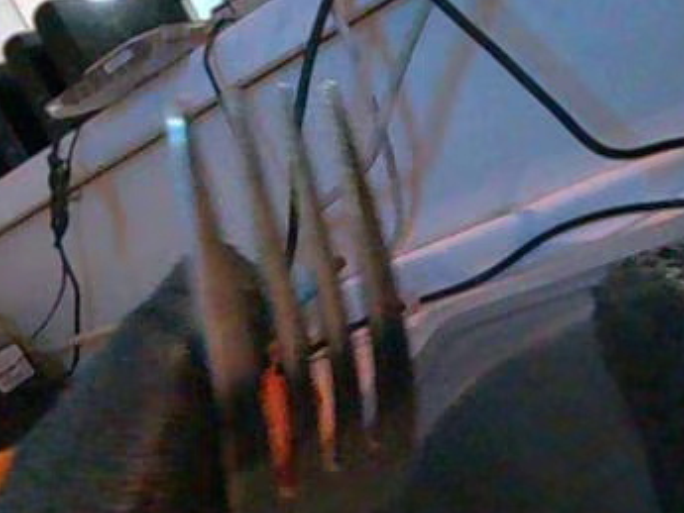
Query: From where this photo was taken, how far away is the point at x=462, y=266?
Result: roughly 546 mm
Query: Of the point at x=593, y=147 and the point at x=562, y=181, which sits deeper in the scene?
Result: the point at x=562, y=181
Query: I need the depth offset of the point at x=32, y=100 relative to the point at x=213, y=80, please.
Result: roughly 178 mm
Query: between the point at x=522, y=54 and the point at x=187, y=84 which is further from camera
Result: the point at x=187, y=84
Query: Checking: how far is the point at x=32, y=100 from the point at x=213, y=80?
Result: roughly 262 mm
